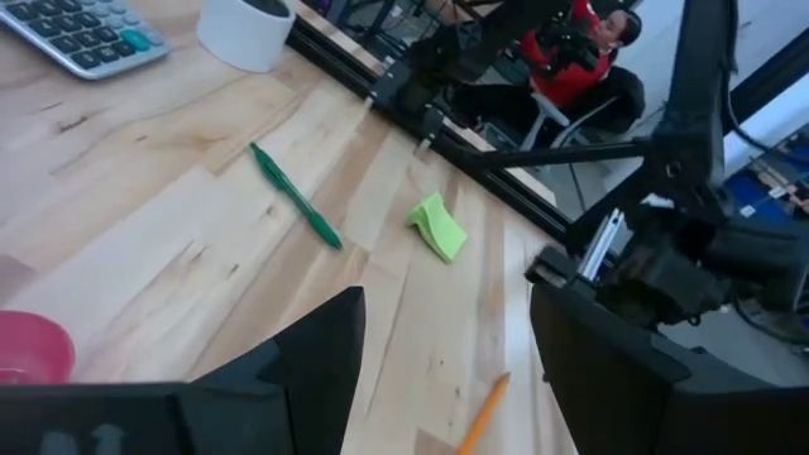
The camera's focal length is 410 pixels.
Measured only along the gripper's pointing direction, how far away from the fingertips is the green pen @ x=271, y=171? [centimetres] Something like 30.3 centimetres.
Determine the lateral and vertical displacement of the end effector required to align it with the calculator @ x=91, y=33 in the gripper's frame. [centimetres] To center the calculator @ x=91, y=33 on the tool axis, the gripper moves 29.5 centimetres to the left and 9.9 centimetres up.
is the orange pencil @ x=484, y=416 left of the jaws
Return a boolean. False
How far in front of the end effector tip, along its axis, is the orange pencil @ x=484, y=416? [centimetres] Still 18.7 centimetres.
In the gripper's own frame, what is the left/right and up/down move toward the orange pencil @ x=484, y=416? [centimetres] Shift 5.7 centimetres to the right and 22.1 centimetres down.
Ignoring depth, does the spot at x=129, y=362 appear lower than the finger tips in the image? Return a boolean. True.
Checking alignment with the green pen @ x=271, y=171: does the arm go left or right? From what I can see, left.
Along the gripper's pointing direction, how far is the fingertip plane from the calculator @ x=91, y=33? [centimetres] 30.4 centimetres forward.
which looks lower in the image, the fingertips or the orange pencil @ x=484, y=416 In the image, the orange pencil @ x=484, y=416 appears lower than the fingertips.
